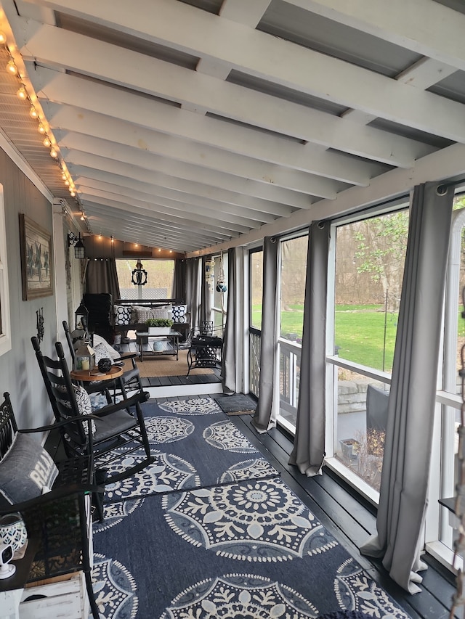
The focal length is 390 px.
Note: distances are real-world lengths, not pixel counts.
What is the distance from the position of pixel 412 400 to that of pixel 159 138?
2.15 meters

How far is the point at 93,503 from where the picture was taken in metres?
2.69

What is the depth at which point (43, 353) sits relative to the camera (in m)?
3.88

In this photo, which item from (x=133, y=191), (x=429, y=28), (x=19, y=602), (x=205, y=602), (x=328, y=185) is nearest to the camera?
(x=429, y=28)

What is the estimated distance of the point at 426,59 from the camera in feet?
4.76

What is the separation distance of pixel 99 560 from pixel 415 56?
2919 mm

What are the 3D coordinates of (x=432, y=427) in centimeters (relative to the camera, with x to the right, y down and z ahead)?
(104, 61, 203)

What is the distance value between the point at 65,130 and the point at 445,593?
11.3 feet

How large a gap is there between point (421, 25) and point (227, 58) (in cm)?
64

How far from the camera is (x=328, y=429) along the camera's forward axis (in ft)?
11.2

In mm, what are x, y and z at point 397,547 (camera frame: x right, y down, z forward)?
(895, 1296, 2125)

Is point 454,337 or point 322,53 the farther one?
point 454,337

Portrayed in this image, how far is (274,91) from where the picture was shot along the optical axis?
6.11ft

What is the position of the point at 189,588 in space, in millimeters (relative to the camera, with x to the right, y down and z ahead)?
(-226, 1462, 2041)

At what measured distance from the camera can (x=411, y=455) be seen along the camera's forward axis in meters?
2.08

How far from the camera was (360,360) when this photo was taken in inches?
117

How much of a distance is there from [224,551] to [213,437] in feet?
5.51

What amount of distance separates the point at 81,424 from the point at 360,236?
2.44 m

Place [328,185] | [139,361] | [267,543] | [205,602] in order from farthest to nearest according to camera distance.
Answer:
[139,361] > [328,185] > [267,543] > [205,602]

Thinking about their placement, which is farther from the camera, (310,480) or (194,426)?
(194,426)

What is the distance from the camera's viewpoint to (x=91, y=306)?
7992 mm

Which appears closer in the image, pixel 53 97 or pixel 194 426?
pixel 53 97

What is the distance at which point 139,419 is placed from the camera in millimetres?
3096
